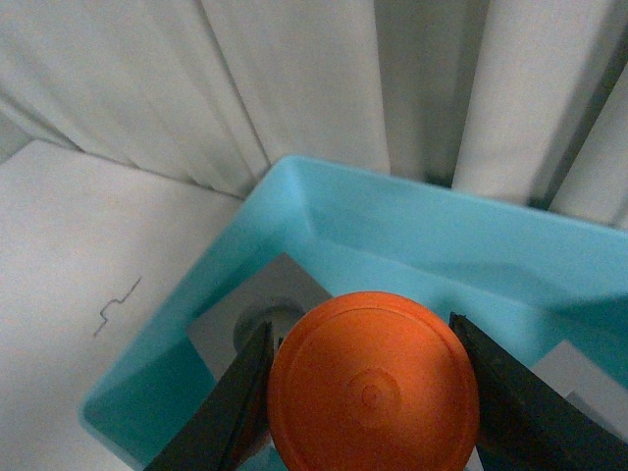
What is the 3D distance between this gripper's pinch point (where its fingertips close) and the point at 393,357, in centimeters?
2.2

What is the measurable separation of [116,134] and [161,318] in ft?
0.989

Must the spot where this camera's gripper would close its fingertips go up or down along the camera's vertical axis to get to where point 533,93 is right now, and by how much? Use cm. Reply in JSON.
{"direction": "up", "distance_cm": 9.7}

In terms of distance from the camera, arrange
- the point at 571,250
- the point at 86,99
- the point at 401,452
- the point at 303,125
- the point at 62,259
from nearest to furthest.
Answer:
the point at 401,452
the point at 571,250
the point at 303,125
the point at 86,99
the point at 62,259

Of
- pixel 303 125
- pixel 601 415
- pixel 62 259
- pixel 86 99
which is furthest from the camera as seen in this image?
pixel 62 259

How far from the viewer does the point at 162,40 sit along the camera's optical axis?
289mm

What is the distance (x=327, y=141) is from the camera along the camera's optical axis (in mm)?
292

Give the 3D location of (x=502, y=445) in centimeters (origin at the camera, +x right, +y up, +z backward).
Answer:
(3.6, -4.0, -7.5)

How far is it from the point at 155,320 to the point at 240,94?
169 millimetres

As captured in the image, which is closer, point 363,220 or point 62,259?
point 363,220

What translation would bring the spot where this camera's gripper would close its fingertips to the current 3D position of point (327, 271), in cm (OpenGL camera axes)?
(0.4, -0.6, -25.9)

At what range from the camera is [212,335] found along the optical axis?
25.2cm

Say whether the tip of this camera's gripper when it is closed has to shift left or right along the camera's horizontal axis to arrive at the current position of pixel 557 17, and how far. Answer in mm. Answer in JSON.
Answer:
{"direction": "right", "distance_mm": 95}

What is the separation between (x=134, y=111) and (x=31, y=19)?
10.5cm

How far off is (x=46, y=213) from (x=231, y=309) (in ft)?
1.249

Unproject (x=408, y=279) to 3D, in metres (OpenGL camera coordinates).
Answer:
(0.081, -0.034, -0.337)

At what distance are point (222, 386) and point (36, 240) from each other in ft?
1.666

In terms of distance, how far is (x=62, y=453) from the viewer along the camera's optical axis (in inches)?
12.07

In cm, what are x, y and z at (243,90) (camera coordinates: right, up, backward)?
(-5.1, 10.8, -28.0)

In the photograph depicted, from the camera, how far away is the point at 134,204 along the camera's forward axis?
0.471 meters

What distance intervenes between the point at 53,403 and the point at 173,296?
18.8 cm

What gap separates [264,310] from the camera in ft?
0.833

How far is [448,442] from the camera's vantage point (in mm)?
75

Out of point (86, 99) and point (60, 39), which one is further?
point (86, 99)

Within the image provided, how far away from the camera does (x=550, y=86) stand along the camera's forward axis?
0.634ft

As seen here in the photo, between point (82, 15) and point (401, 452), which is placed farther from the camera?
point (82, 15)

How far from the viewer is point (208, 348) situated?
0.806 feet
